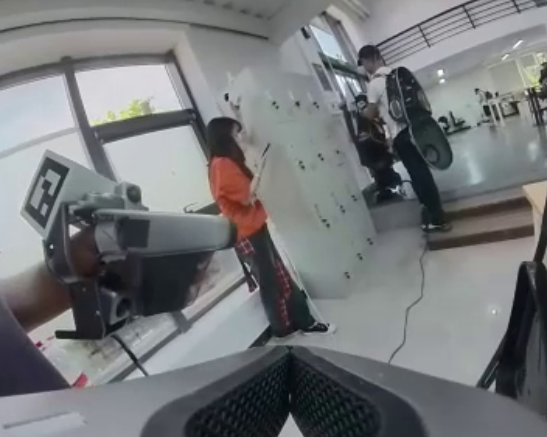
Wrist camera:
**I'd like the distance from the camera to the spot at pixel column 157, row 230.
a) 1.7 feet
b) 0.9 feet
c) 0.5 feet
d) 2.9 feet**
c

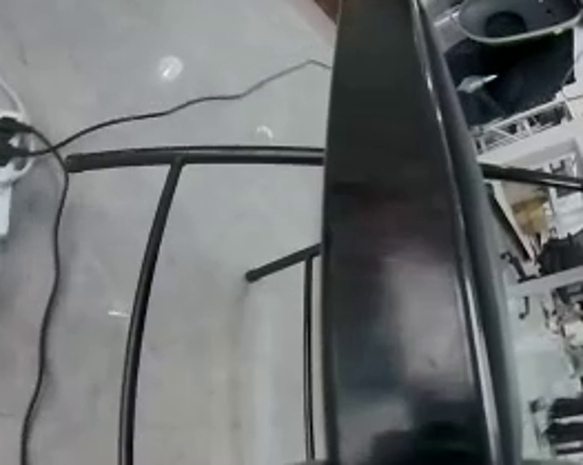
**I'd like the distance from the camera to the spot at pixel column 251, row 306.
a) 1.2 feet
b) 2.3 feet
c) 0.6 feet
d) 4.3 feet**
b

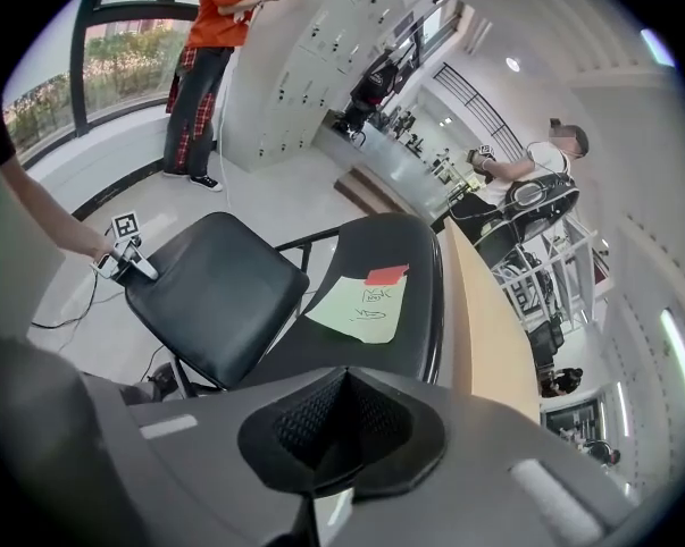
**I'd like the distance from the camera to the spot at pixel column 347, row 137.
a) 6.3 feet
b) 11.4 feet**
a

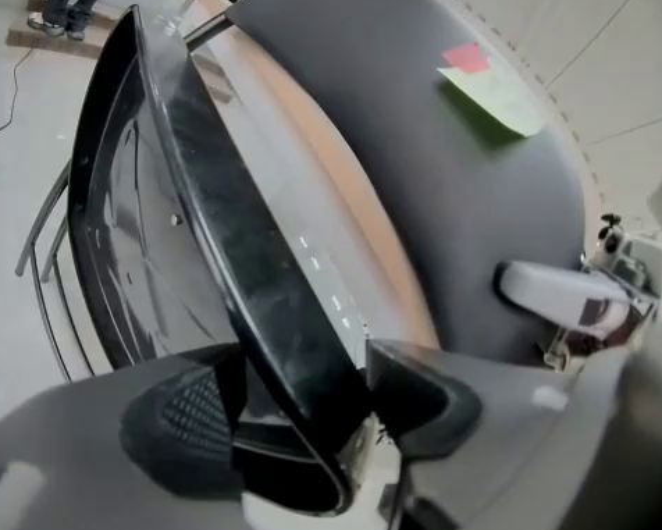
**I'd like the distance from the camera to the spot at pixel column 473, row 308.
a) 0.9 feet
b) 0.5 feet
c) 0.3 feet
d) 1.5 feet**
b

